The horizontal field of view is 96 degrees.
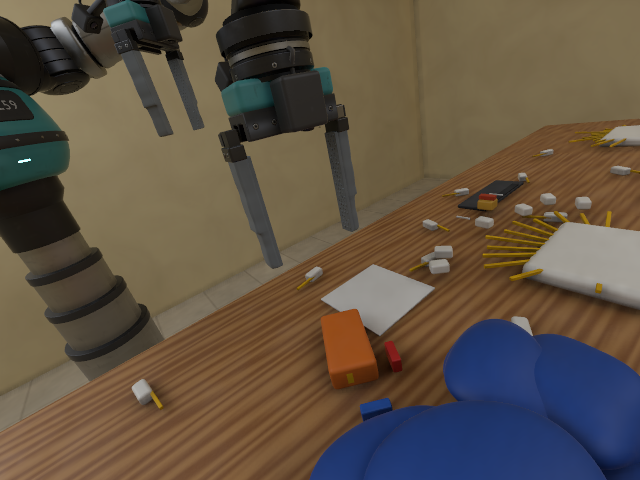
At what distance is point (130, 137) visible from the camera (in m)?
1.58

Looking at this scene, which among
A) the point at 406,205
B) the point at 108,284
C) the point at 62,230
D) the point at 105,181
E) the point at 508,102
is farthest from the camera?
the point at 508,102

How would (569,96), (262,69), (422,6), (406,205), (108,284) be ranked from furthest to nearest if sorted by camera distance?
(422,6), (569,96), (406,205), (108,284), (262,69)

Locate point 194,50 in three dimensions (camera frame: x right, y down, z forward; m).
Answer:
(-0.734, -1.108, 1.676)

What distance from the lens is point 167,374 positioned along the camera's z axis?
1.230 feet

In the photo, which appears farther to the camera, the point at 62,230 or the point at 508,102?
the point at 508,102

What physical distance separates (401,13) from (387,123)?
92.7 cm

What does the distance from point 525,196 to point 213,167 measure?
1.75 meters

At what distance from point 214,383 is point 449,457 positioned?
0.926 ft

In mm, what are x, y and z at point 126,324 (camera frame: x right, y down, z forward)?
(-404, 177, 599)

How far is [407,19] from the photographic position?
2617 mm

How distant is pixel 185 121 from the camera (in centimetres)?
172.8

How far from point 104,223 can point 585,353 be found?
197.7 centimetres

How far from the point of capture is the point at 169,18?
370 mm

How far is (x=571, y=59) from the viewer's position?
78.07 inches

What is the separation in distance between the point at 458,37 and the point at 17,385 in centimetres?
386.7

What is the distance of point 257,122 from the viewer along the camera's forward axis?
0.21 metres

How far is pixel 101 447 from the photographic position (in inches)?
11.85

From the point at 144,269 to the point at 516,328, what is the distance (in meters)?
1.98

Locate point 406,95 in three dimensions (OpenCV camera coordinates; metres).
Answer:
(0.853, -1.424, 2.826)

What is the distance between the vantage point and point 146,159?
1.65 meters

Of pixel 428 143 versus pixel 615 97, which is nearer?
pixel 615 97

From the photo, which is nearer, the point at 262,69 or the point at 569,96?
the point at 262,69
